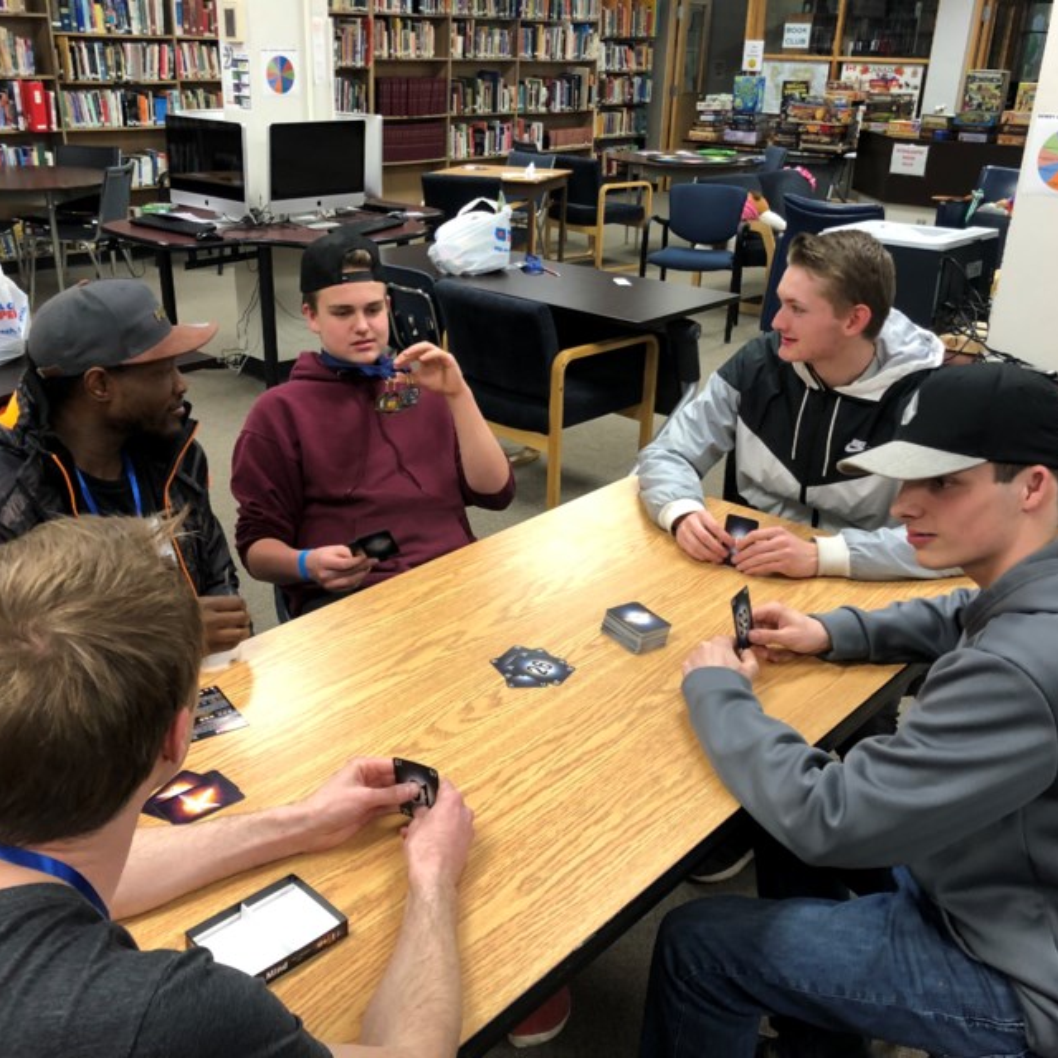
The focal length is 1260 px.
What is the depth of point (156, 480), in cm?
194.9
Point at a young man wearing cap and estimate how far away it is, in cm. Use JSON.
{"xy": [359, 443], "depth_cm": 217.1}
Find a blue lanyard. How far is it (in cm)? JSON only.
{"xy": [37, 865], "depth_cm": 106.6}
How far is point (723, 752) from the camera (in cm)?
149.3
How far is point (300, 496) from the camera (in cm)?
217.4
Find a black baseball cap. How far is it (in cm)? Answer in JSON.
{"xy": [976, 425], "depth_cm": 146.3}
